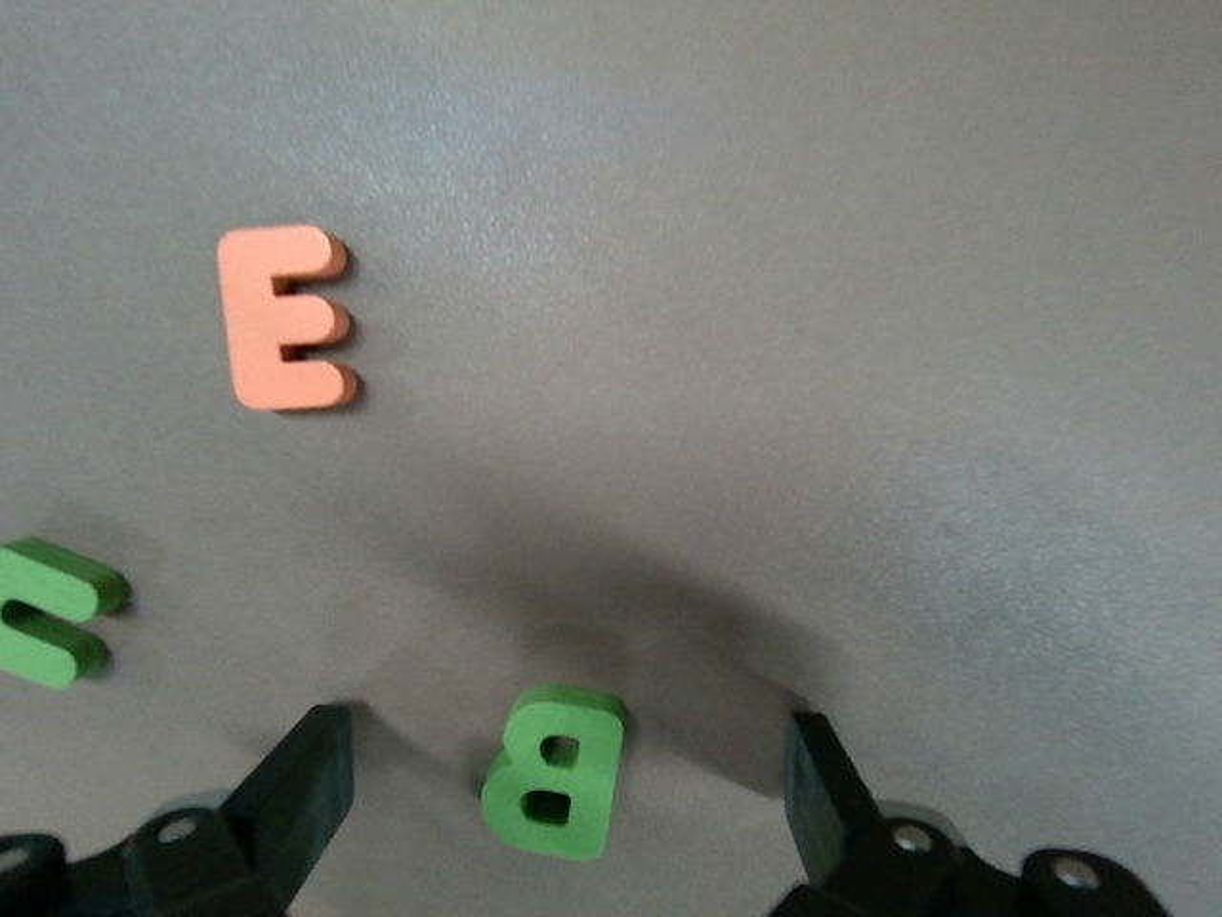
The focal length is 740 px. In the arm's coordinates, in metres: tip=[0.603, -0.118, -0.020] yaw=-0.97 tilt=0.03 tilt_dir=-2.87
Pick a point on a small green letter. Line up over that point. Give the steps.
Small green letter: at (548, 788)
Where the gripper would land: (570, 746)
Error right in the picture ~ -0.002 m
Error up in the picture ~ 0.004 m
Picture right, in the arm's axes = (cos(yaw), sin(yaw)) = (cos(-0.97), sin(-0.97)) = (0.565, -0.825)
Picture up, in the arm's axes = (-sin(yaw), cos(yaw)) = (0.825, 0.565)
Move = error right * picture right + error up * picture up = -0.002 * (0.565, -0.825) + 0.004 * (0.825, 0.565) = (0.002, 0.004) m
Goal = tip + move = (0.603, -0.118) + (0.002, 0.004) = (0.605, -0.114) m
Length of the move = sqrt(0.002**2 + 0.004**2) = 0.004 m
Already lined up (within 0.02 m)? 0.004 < 0.02, so yes
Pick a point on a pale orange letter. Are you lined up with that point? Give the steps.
Pale orange letter: at (273, 319)
Where the gripper would land: (570, 746)
Error right in the picture ~ -0.048 m
Error up in the picture ~ 0.094 m
Picture right, in the arm's axes = (cos(yaw), sin(yaw)) = (cos(-0.97), sin(-0.97)) = (0.565, -0.825)
Picture up, in the arm's axes = (-sin(yaw), cos(yaw)) = (0.825, 0.565)
Move = error right * picture right + error up * picture up = -0.048 * (0.565, -0.825) + 0.094 * (0.825, 0.565) = (0.050, 0.093) m
Goal = tip + move = (0.603, -0.118) + (0.050, 0.093) = (0.653, -0.025) m
Length of the move = sqrt(0.050**2 + 0.093**2) = 0.106 m
Lined up (within 0.02 m)? 0.106 >= 0.02, so no
